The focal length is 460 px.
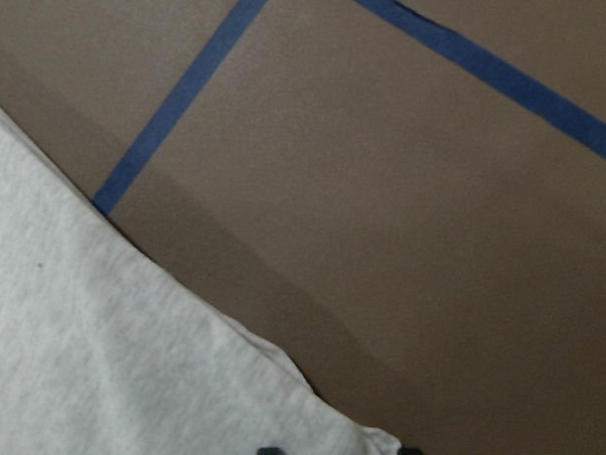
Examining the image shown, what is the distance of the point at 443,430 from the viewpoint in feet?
0.502

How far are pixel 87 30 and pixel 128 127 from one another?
0.050m

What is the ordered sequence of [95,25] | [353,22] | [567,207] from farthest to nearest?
[95,25] → [353,22] → [567,207]

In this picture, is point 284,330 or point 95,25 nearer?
point 284,330

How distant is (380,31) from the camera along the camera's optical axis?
0.171 meters

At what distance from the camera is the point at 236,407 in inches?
6.42

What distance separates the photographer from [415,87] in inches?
6.55

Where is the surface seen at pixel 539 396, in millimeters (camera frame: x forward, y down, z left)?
(148, 55, -76)

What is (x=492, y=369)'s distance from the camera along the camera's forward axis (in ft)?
0.499

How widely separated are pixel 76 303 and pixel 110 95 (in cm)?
8.6

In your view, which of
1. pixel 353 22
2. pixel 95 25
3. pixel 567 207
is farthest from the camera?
pixel 95 25

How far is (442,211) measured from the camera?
160mm

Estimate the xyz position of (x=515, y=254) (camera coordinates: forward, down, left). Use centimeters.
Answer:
(15.4, 0.9, -7.1)

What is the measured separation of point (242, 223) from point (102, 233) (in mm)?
54

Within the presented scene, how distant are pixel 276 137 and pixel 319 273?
0.054 m

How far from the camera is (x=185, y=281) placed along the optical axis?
0.576 ft

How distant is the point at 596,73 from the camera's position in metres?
0.155

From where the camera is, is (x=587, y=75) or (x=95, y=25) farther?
(x=95, y=25)

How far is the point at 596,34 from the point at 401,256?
0.101m

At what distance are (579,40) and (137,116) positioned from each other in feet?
0.545

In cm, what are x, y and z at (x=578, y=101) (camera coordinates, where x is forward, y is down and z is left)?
(15.5, -4.2, -9.3)

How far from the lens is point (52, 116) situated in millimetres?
195
